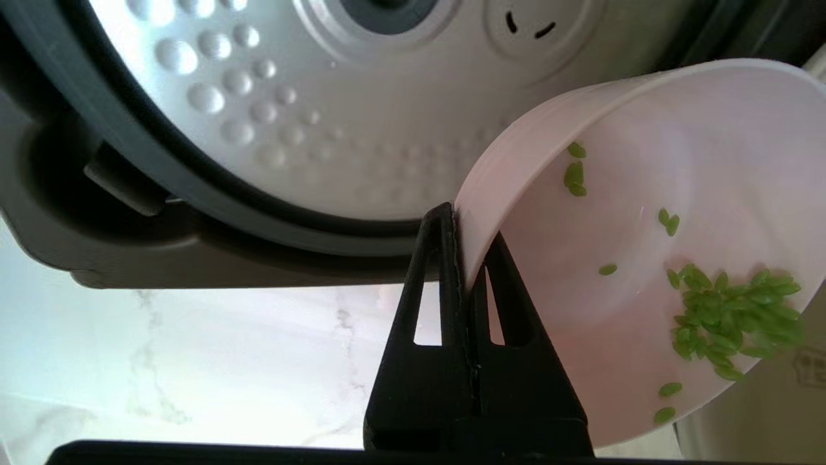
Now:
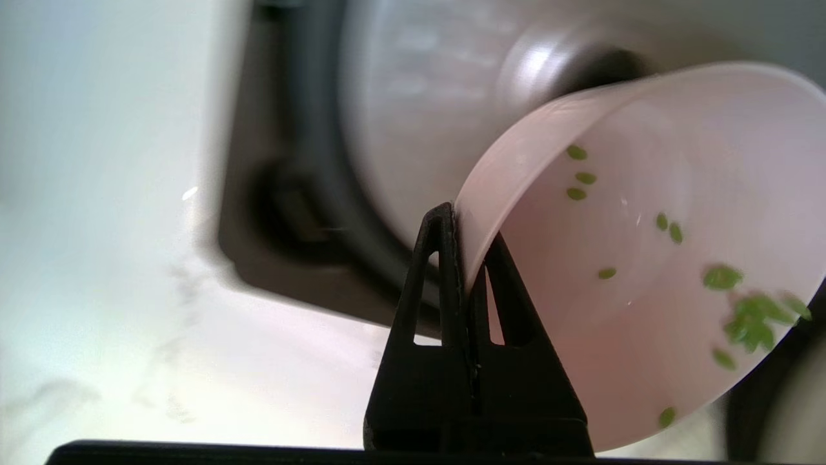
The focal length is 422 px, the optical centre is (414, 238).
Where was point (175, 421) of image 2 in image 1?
[171, 424]
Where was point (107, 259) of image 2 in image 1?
[55, 283]
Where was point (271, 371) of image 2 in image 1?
[246, 357]
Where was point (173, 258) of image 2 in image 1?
hidden
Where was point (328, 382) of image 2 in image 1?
[302, 355]
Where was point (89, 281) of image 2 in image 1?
[44, 308]
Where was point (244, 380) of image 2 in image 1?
[223, 371]
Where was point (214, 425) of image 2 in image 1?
[209, 420]
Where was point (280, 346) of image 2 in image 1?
[246, 330]
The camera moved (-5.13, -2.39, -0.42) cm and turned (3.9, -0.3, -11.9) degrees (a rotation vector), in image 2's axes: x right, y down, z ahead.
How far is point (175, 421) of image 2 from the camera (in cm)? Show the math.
In image 1: (171, 424)
Lens distortion: small
Corrected for the turn = (171, 424) rotated by (-3.9, 0.3, 11.9) degrees = (130, 402)
Disparity in x = 130 - 175 = -45 px
Pixels from centre = 130 - 414 = -284 px
Depth = (focal length × move right - pixels from centre × move ahead) / disparity = (422 × (-5.13) - (-284) × (-0.42)) / (-45) = (-2164.86 - 119.28) / (-45) = -2284.14 / (-45) = 50.8 cm
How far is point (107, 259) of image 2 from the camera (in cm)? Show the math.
In image 1: (55, 283)
Lens distortion: small
Corrected for the turn = (55, 283) rotated by (-3.9, 0.3, 11.9) degrees = (53, 237)
Disparity in x = 53 - 107 = -54 px
Pixels from centre = 53 - 414 = -361 px
Depth = (focal length × move right - pixels from centre × move ahead) / disparity = (422 × (-5.13) - (-361) × (-0.42)) / (-54) = (-2164.86 - 151.62) / (-54) = -2316.48 / (-54) = 42.9 cm
